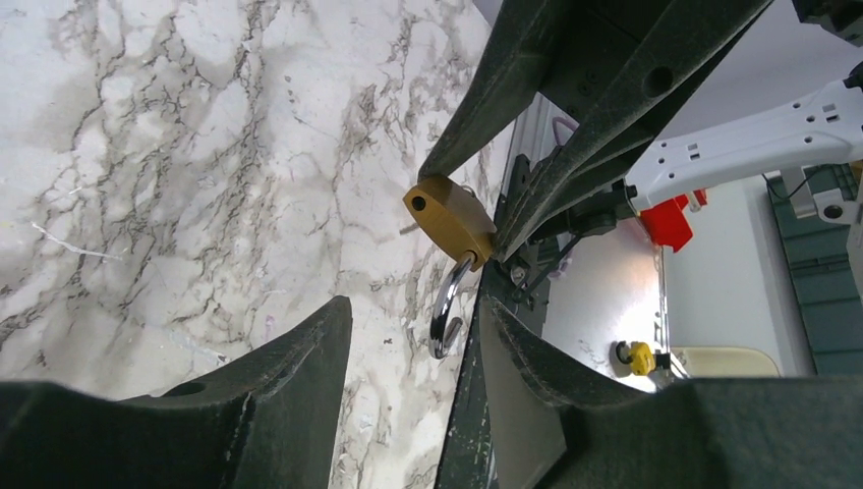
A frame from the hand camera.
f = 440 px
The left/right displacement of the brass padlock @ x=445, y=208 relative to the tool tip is one centimetre to the right.
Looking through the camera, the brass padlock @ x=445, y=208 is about fifteen centimetres away.
